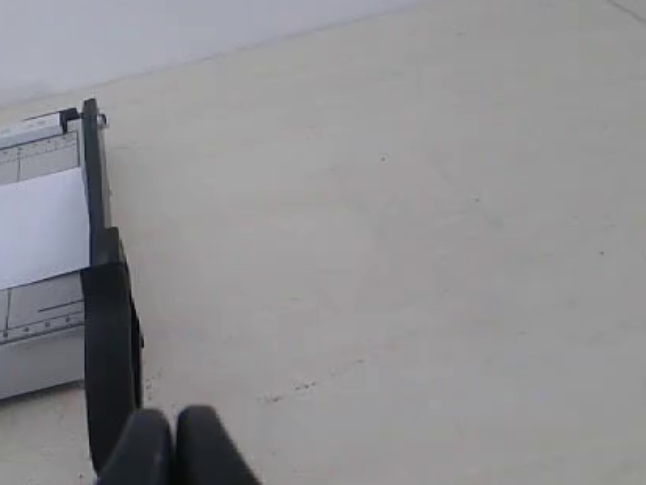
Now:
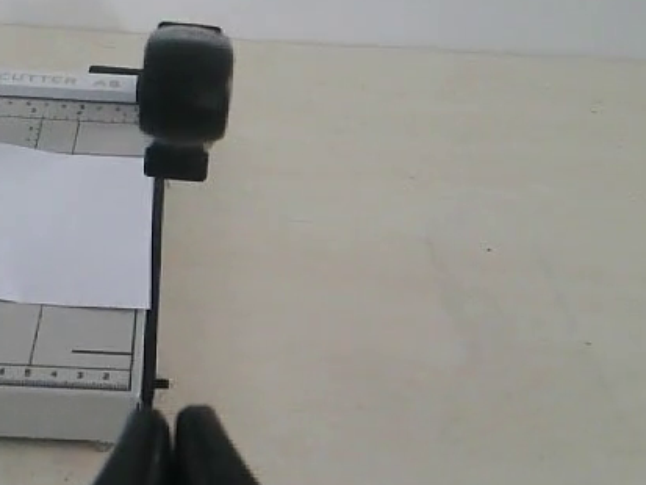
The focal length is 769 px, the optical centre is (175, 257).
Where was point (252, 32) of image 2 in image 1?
[160, 62]
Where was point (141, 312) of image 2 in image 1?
[85, 270]
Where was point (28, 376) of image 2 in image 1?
[6, 337]
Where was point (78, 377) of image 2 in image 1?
[46, 326]
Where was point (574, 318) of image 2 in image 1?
[462, 186]
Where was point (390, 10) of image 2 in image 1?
[266, 8]
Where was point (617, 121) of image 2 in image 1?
[480, 35]
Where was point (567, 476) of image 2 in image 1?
[470, 298]
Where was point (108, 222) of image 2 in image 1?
[53, 219]
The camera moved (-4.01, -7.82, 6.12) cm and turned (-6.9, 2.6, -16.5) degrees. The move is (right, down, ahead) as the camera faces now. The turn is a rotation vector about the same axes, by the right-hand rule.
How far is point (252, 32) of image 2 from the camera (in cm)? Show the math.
Match in image 1: (160, 62)
Lens distortion: small
Corrected for the turn = (160, 62) rotated by (6.9, -2.6, 16.5) degrees = (196, -40)
Disparity in y = -40 − 32 = -72 px
Pixels from centre = -40 − 257 = -297 px
Depth = (focal length × move down − pixels from centre × move ahead) / disparity = (769 × (-7.82) − (-297) × 6.12) / (-72) = (-6013.58 − (-1817.64)) / (-72) = -4195.94 / (-72) = 58.3 cm
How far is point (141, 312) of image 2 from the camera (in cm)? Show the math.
Match in image 1: (85, 270)
Lens distortion: small
Corrected for the turn = (85, 270) rotated by (6.9, -2.6, 16.5) degrees = (62, 147)
Disparity in y = 147 − 312 = -165 px
Pixels from centre = 147 − 257 = -110 px
Depth = (focal length × move down − pixels from centre × move ahead) / disparity = (769 × (-7.82) − (-110) × 6.12) / (-165) = (-6013.58 − (-673.2)) / (-165) = -5340.38 / (-165) = 32.4 cm
